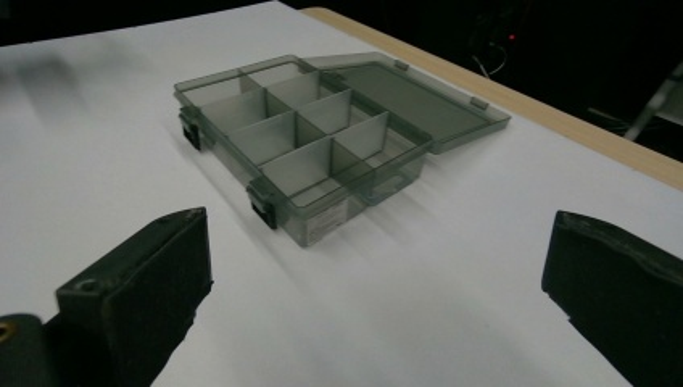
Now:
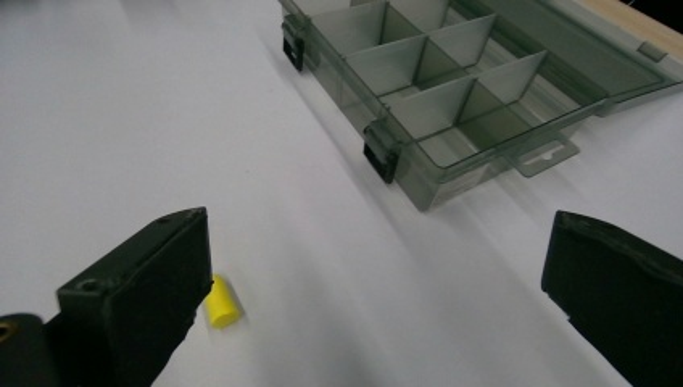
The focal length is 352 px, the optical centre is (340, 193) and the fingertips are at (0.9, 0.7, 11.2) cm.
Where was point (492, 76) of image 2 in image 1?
[346, 135]
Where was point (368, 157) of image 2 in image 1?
[256, 211]
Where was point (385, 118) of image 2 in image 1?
[259, 177]
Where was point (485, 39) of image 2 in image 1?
[349, 107]
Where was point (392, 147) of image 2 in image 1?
[266, 199]
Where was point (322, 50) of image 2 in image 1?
[212, 131]
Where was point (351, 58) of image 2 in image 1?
[235, 135]
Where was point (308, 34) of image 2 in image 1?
[200, 120]
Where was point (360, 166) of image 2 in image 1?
[251, 220]
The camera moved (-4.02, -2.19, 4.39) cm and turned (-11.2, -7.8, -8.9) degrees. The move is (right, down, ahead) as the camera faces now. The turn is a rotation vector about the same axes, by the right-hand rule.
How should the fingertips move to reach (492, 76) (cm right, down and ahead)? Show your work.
Match in image 1: (346, 135)
Lens distortion: small
With the camera's turn undone = (346, 135) rotated by (11.2, 7.8, 8.9) degrees = (411, 65)
Disparity in x = 411 - 492 = -81 px
Pixels from centre = 411 - 340 = 71 px
Depth = (focal length × move right - pixels from centre × move ahead) / disparity = (352 × (-4.02) - 71 × 4.39) / (-81) = (-1415.04 - 311.69) / (-81) = -1726.73 / (-81) = 21.3 cm
Right of the camera = (x - centre x) × depth / focal length = (492 - 340) × 21.3 / 352 = 9.2 cm
Down from the camera = (y - centre y) × depth / focal length = (76 - 193) × 21.3 / 352 = -7.1 cm
Offset = (right, down, depth) - fingertips = (9.2, -7.1, 21.3) - (0.9, 0.7, 11.2) = (8.3, -7.8, 10.1) cm
Between the fingers? no
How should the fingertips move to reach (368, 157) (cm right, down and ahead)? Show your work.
Match in image 1: (256, 211)
Lens distortion: small
With the camera's turn undone = (256, 211) rotated by (11.2, 7.8, 8.9) degrees = (308, 133)
Disparity in x = 308 - 368 = -60 px
Pixels from centre = 308 - 340 = -32 px
Depth = (focal length × move right - pixels from centre × move ahead) / disparity = (352 × (-4.02) - (-32) × 4.39) / (-60) = (-1415.04 - (-140.48)) / (-60) = -1274.56 / (-60) = 21.2 cm
Right of the camera = (x - centre x) × depth / focal length = (368 - 340) × 21.2 / 352 = 1.7 cm
Down from the camera = (y - centre y) × depth / focal length = (157 - 193) × 21.2 / 352 = -2.2 cm
Offset = (right, down, depth) - fingertips = (1.7, -2.2, 21.2) - (0.9, 0.7, 11.2) = (0.8, -2.9, 10.0) cm
Between the fingers? no
